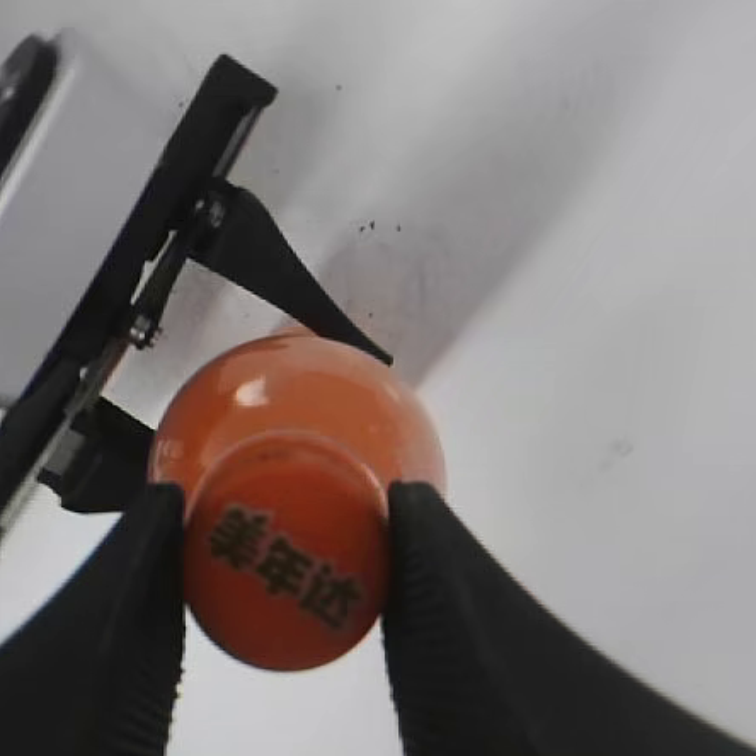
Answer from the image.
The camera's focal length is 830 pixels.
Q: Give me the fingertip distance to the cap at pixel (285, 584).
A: approx. 0.7 cm
